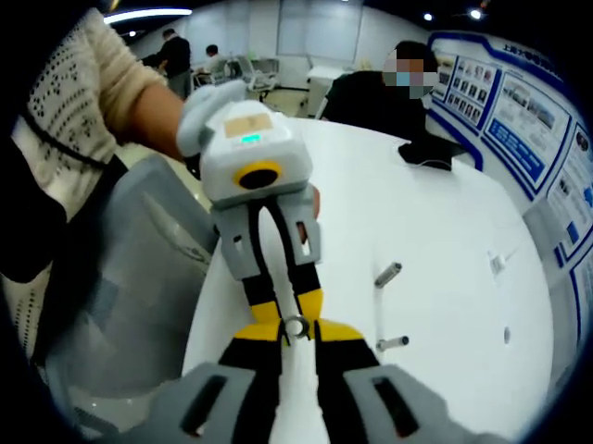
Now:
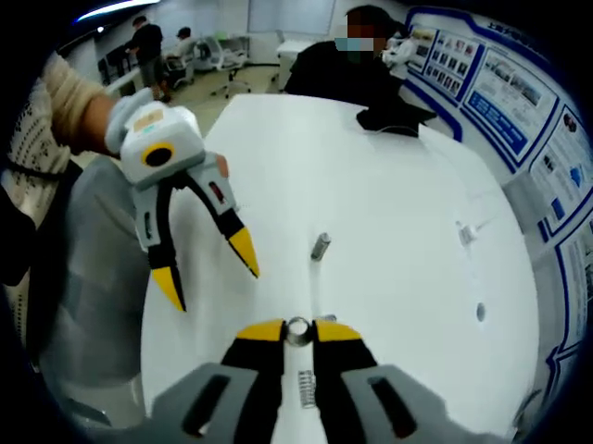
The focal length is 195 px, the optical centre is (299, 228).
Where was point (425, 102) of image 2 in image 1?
[448, 131]
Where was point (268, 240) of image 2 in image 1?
[334, 266]
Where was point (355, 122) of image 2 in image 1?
[397, 155]
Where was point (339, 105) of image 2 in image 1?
[383, 138]
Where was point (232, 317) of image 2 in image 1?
[298, 343]
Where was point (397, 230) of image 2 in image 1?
[443, 261]
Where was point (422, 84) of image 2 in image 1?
[444, 113]
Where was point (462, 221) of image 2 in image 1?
[492, 251]
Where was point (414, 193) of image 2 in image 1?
[453, 226]
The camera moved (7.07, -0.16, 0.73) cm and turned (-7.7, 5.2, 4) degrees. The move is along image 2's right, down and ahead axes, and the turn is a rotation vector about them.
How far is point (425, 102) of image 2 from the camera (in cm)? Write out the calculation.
Match in image 1: (448, 131)
Lens distortion: too large to triangulate
Estimated depth ≈ 208.3 cm
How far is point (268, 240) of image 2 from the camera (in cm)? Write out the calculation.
Match in image 1: (334, 266)
Lens distortion: small
Corrected for the turn = (334, 266) rotated by (7.7, -5.2, -4) degrees = (317, 237)
Parallax in x = 317 - 268 = 49 px
Pixels from centre = 317 - 299 = 18 px
Depth = (focal length · move right - pixels from centre · move ahead) / parallax = (195 · 7.07 - 18 · 0.73) / 49 = (1378.65 - 13.14) / 49 = 1365.51 / 49 = 27.9 cm
